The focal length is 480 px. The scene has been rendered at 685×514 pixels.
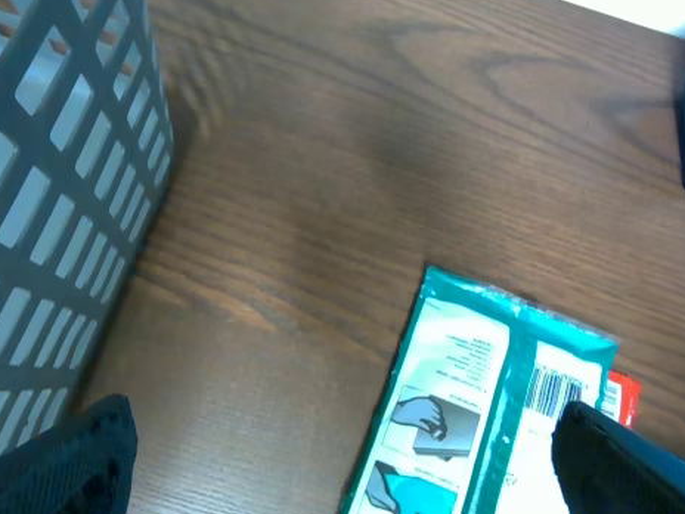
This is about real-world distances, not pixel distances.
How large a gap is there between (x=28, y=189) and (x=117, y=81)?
0.061m

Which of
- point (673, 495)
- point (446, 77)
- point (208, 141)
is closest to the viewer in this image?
point (673, 495)

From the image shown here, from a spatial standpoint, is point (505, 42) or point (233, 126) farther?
point (505, 42)

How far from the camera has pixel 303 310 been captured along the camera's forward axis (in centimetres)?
31.9

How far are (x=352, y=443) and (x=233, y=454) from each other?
72 millimetres

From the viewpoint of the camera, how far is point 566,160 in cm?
37.4

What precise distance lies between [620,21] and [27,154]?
0.477 m

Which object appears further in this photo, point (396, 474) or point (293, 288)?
point (293, 288)

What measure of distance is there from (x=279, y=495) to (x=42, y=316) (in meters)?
0.173

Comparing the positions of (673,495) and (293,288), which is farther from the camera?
(293,288)

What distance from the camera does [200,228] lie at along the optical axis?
328 millimetres

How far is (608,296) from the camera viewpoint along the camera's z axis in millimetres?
344

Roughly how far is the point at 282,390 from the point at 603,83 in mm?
360

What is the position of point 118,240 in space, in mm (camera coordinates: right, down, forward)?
(-114, -9, 246)

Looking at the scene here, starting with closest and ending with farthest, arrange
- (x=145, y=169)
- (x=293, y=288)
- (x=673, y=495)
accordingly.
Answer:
(x=673, y=495) → (x=145, y=169) → (x=293, y=288)

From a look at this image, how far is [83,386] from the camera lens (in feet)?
0.960

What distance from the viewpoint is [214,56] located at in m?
0.368

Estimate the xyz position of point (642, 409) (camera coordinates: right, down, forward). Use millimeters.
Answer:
(207, 105, 322)

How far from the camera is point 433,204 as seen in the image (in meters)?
0.351

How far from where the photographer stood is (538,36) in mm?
407

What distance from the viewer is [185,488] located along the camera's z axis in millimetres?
282

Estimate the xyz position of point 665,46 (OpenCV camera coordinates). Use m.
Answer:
(0.289, -0.188, 0.419)

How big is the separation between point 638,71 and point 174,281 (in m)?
0.417
